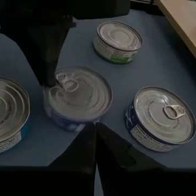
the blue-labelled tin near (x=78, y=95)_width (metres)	0.07
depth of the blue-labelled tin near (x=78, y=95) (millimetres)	220
